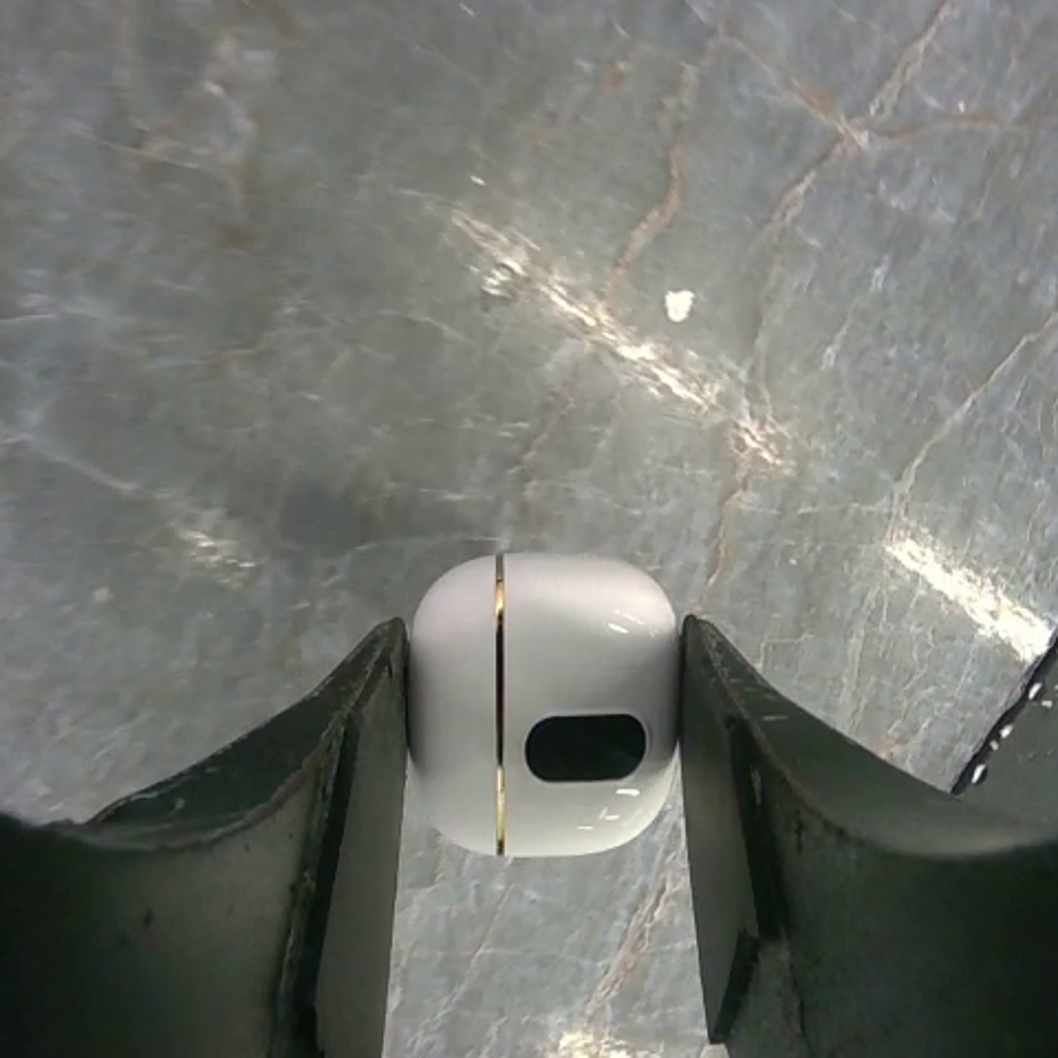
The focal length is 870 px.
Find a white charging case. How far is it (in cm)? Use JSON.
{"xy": [545, 655], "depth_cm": 13.3}
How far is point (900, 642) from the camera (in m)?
0.230
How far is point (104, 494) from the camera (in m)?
0.170
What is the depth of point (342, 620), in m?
0.188
